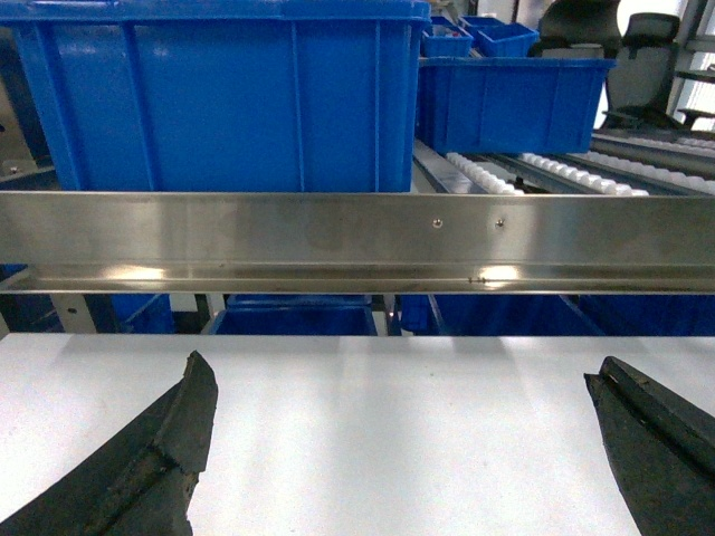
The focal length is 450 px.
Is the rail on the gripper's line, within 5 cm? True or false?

False.

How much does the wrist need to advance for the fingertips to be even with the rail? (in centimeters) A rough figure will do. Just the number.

30

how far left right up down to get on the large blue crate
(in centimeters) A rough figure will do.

left by 13, then up by 1

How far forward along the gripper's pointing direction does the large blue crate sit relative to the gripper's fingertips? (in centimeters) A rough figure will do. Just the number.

33

